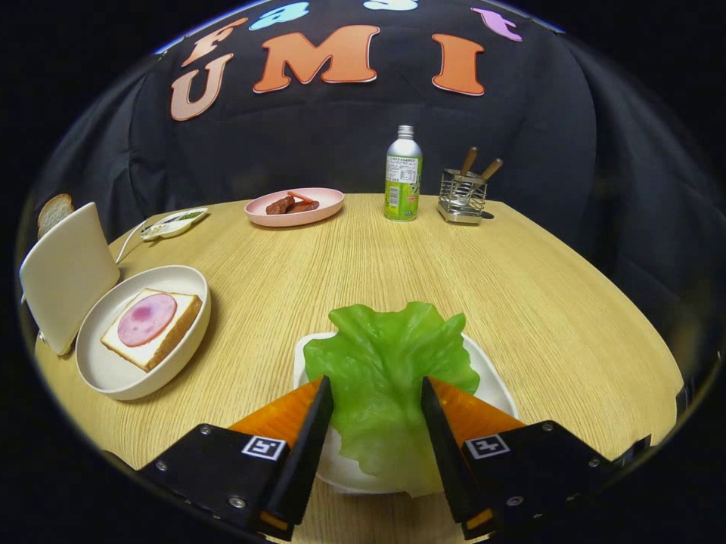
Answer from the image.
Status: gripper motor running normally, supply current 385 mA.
<question>Along the viewing direction, how far away is the white tray seen at (496, 384)?</question>
<answer>around 5.0 inches</answer>
<question>From the camera, how far is the small white dish seen at (172, 223)?</question>
<answer>around 18.6 inches</answer>
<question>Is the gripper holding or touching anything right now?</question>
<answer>The gripper's fingers are around a green lettuce leaf.</answer>
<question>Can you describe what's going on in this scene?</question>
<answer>A two-fingered gripper reaches over a wooden table set with food, including a lettuce leaf and a slice of bread topped with a round pink slice. Farther back are a pink plate of food, a bottle and a metal holder with wooden-handled utensils. Colorful letters hang on a dark cloth behind the table.</answer>
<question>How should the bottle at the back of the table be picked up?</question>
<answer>Grip it around the middle, keeping it upright.</answer>
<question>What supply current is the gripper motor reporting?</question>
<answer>The gripper motor is reporting a supply current of 385 mA.</answer>
